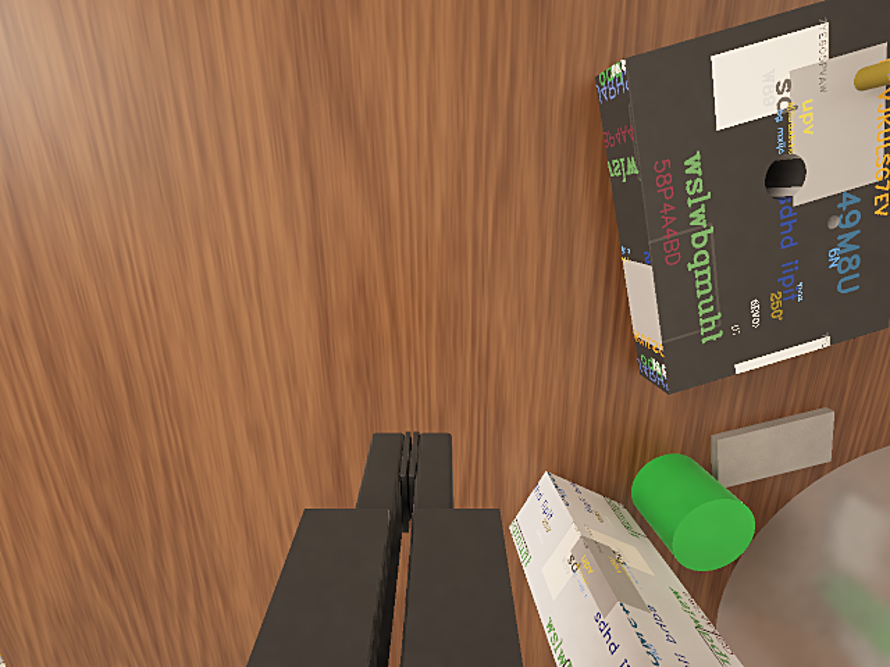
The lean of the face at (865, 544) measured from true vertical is 6°.
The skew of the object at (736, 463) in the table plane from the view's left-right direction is 12°.
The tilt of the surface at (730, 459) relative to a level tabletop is 0°.
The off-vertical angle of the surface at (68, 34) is 90°.
